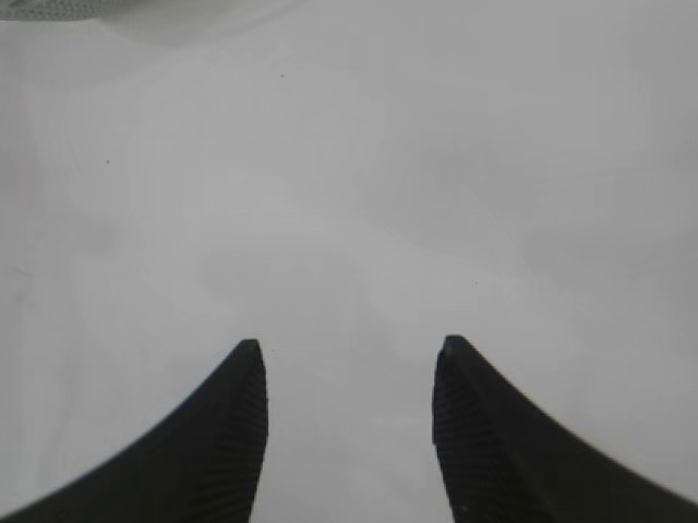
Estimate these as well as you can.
Prompt: Guess how far the spot at (155, 63) is from the lens. Tell me briefly.
Response: 288mm or so.

Prompt: What's the as-the-crow-flies distance from the spot at (640, 28) to the spot at (295, 193)? Answer in a sentence.
Response: That's roughly 183mm.

Prompt: I'd like the distance from the camera to the spot at (295, 193). Tell me briefly.
Response: Depth: 291mm.

Prompt: How far from the camera would you say the spot at (512, 279) is? Answer in a sentence.
Response: It's about 281mm away.

